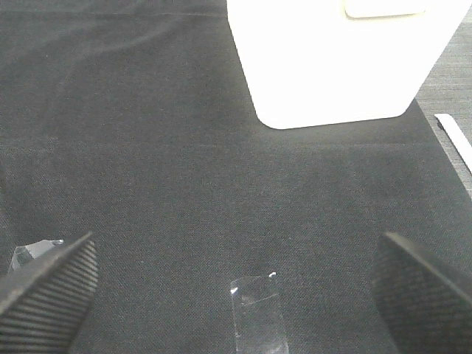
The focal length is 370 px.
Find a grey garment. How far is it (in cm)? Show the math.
Position in the image: (136, 144)
Opposite edges: (4, 177), (457, 177)
Apparent span = 457 - 4 = 453 px
Real span ≈ 53.8 cm
Distance from the camera = focal length · real span / apparent span = 370 · 53.8 / 453 = 43.9 cm
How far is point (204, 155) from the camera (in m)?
0.470
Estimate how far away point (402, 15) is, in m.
0.365
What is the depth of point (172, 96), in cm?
53.7
